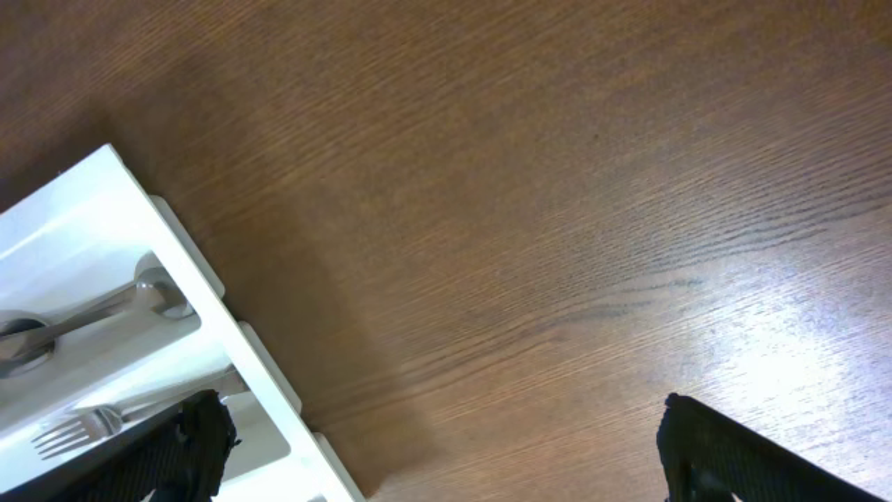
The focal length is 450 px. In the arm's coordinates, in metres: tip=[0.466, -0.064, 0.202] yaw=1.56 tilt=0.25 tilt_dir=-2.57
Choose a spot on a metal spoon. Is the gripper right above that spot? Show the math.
Metal spoon: at (154, 293)
Where the gripper would land: (487, 233)
Error right in the picture ≈ -0.234 m
Error up in the picture ≈ -0.047 m
Picture right, in the arm's axes = (cos(yaw), sin(yaw)) = (cos(1.56), sin(1.56)) = (0.011, 1.000)
Picture up, in the arm's axes = (-sin(yaw), cos(yaw)) = (-1.000, 0.011)
Move = error right × picture right + error up × picture up = -0.234 × (0.011, 1.000) + (-0.047) × (-1.000, 0.011) = (0.044, -0.235) m
New position = tip + move = (0.466, -0.064) + (0.044, -0.235) = (0.510, -0.299) m
Distance to move = √(0.044² + (-0.235)²) = 0.239 m
Lined up (within 0.02 m)? 0.239 ≥ 0.02, so no
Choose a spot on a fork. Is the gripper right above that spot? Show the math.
Fork: at (101, 420)
Where the gripper would land: (487, 233)
Error right in the picture ≈ -0.293 m
Error up in the picture ≈ -0.152 m
Picture right, in the arm's axes = (cos(yaw), sin(yaw)) = (cos(1.56), sin(1.56)) = (0.011, 1.000)
Picture up, in the arm's axes = (-sin(yaw), cos(yaw)) = (-1.000, 0.011)
Move = error right × picture right + error up × picture up = -0.293 × (0.011, 1.000) + (-0.152) × (-1.000, 0.011) = (0.149, -0.295) m
New position = tip + move = (0.466, -0.064) + (0.149, -0.295) = (0.615, -0.359) m
Distance to move = √(0.149² + (-0.295)²) = 0.330 m
Lined up (within 0.02 m)? 0.330 ≥ 0.02, so no
